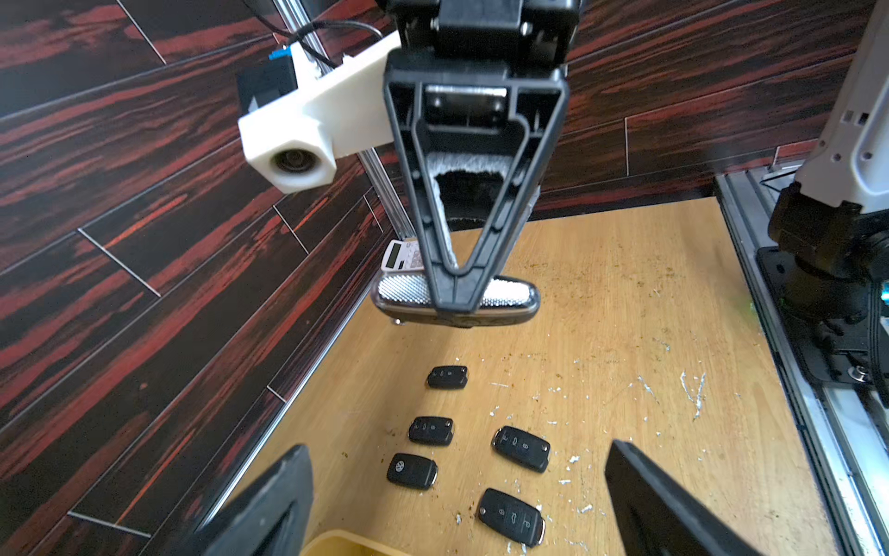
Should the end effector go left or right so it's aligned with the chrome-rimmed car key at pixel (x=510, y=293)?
Right, judging by the image.
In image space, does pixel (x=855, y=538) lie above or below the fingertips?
In the picture, pixel (x=855, y=538) is below the fingertips.
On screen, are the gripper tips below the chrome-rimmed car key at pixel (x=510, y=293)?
Yes.
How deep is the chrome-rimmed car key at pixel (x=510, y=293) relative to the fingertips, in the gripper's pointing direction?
35 millimetres or so.
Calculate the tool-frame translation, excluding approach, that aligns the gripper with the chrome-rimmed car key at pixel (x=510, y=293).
Shift 19 millimetres to the right and 34 millimetres up.
